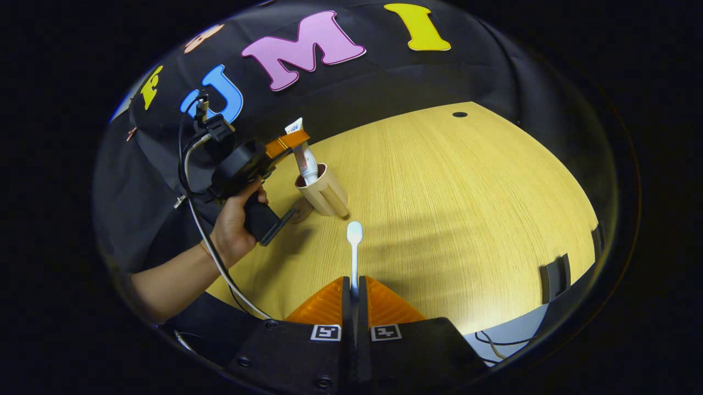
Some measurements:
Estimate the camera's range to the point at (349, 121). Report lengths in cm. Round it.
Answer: approximately 63 cm
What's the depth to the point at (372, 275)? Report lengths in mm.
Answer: approximately 240 mm
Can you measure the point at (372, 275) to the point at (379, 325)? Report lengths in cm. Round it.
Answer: approximately 18 cm
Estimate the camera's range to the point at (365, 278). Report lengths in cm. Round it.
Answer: approximately 13 cm
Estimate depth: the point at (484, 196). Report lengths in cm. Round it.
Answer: approximately 24 cm
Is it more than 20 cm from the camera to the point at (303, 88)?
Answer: yes
